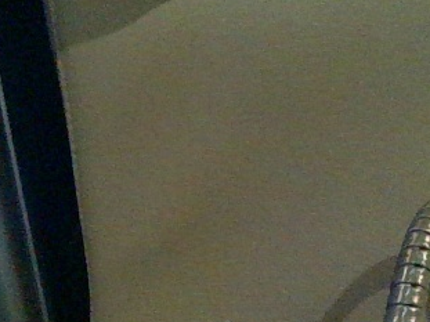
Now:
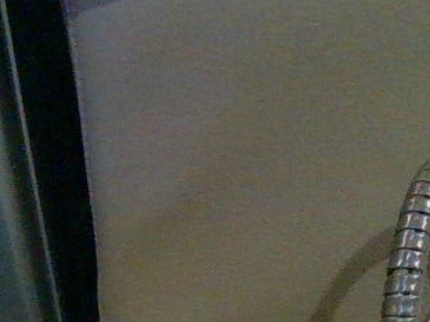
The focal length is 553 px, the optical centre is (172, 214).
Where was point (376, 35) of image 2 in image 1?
[373, 68]
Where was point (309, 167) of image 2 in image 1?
[304, 198]
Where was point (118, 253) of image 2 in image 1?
[111, 282]
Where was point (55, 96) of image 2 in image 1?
[46, 127]
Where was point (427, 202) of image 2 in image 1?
[427, 252]
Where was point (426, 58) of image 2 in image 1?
[424, 91]
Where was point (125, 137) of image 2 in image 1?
[117, 169]
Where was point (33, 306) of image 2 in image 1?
out of view
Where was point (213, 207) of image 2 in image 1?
[208, 237]
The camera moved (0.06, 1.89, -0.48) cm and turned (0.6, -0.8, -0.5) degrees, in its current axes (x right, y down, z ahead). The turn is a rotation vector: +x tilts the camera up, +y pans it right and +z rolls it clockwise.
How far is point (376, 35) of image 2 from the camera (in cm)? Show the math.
Match in image 1: (373, 68)
Lens distortion: small
With the camera's turn undone = (373, 68) rotated by (-0.6, 0.8, 0.5) degrees = (382, 75)
Parallax in y = 75 - 35 = 40 px
Pixels from centre = 75 - 214 = -139 px
Depth = (focal length * move down - pixels from centre * move ahead) / parallax = (553 * 1.89 - (-139) * (-0.48)) / 40 = (1045.17 - 66.72) / 40 = 978.45 / 40 = 24.5 cm
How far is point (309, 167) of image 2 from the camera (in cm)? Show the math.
Match in image 1: (304, 198)
Lens distortion: small
With the camera's turn undone = (304, 198) rotated by (-0.6, 0.8, 0.5) degrees = (312, 205)
Parallax in y = 205 - 167 = 38 px
Pixels from centre = 205 - 214 = -9 px
Depth = (focal length * move down - pixels from centre * move ahead) / parallax = (553 * 1.89 - (-9) * (-0.48)) / 38 = (1045.17 - 4.32) / 38 = 1040.85 / 38 = 27.4 cm
